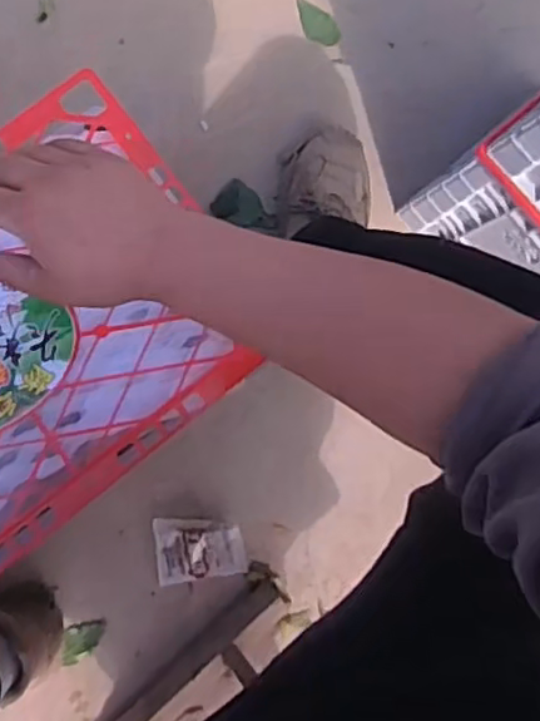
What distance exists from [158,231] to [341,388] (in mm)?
139

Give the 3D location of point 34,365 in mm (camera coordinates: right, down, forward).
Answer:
(-187, 3, 591)

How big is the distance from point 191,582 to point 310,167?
48.3cm

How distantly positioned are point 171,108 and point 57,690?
66.5 cm

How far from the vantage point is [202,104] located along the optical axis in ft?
2.99

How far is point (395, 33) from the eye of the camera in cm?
96.2

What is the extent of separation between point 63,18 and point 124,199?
1.817ft

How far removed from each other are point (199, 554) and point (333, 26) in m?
0.65

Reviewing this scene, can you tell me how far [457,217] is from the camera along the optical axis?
869 mm

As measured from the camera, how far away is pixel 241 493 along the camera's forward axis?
2.995 ft

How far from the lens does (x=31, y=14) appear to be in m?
0.85

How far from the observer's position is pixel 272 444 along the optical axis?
3.024 feet

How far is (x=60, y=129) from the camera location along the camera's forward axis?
604 millimetres

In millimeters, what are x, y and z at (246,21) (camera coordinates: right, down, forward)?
(-31, -421, 925)

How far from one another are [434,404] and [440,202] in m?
0.50

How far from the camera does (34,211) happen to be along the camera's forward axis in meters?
0.45

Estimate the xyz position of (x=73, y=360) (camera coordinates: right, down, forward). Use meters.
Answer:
(-0.157, -0.001, 0.598)

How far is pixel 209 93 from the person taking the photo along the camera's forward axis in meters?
0.91
